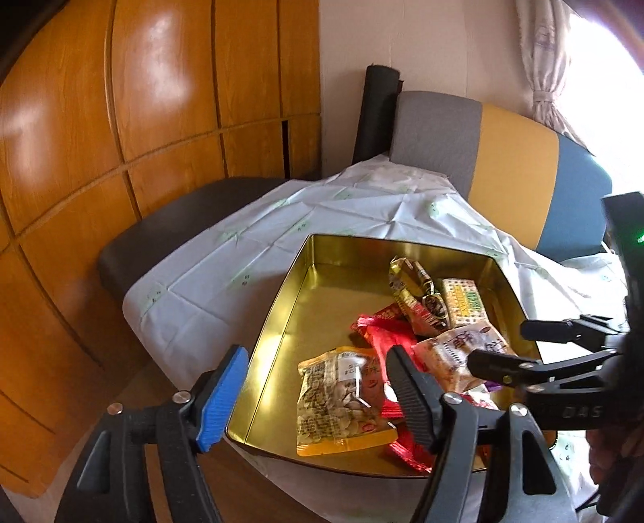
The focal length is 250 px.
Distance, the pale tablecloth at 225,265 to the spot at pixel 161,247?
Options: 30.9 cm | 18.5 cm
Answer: 18.5 cm
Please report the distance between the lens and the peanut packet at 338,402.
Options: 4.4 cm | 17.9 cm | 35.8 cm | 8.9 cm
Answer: 17.9 cm
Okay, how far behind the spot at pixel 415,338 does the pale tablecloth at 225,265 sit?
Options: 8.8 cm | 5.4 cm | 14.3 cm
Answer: 14.3 cm
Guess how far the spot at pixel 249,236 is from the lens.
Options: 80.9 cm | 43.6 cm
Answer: 43.6 cm
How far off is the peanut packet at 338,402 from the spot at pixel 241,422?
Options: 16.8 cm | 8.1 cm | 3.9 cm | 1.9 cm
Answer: 8.1 cm
